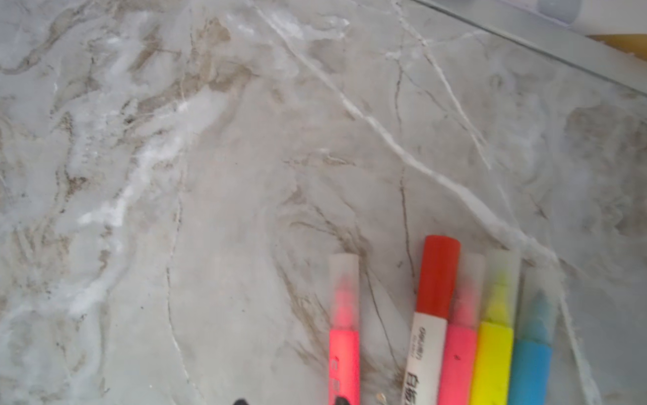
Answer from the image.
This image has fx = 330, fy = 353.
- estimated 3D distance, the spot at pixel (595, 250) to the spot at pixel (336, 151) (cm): 15.0
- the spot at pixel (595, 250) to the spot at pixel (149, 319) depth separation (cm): 3.0
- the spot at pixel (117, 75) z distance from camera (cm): 19.9
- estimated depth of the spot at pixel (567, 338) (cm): 18.4
